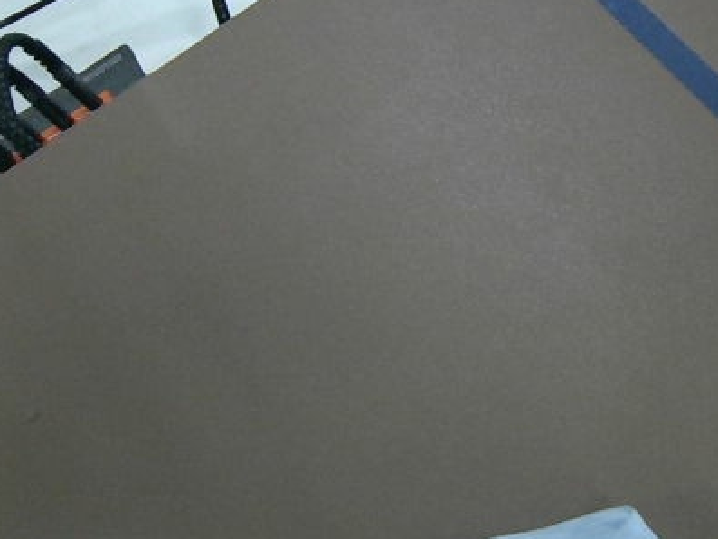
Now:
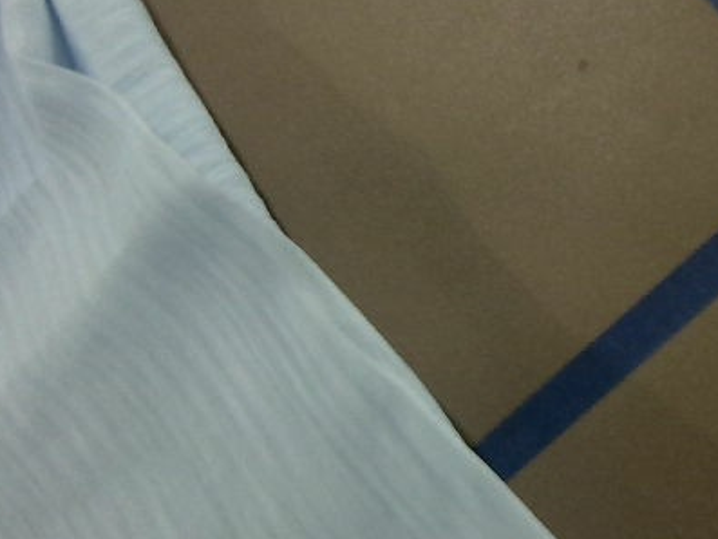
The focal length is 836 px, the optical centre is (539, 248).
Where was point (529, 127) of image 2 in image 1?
out of view
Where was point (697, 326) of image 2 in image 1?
out of view
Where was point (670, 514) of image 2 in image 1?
out of view
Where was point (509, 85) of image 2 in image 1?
out of view
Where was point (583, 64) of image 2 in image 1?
out of view
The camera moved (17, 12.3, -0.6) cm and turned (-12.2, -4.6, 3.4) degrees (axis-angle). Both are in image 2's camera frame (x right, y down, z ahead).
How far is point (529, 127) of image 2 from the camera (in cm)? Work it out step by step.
In image 1: out of view, so can't triangulate
Estimated depth ~ 18.4 cm
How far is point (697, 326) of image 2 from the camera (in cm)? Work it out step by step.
In image 1: out of view, so can't triangulate
Estimated depth ~ 17.0 cm
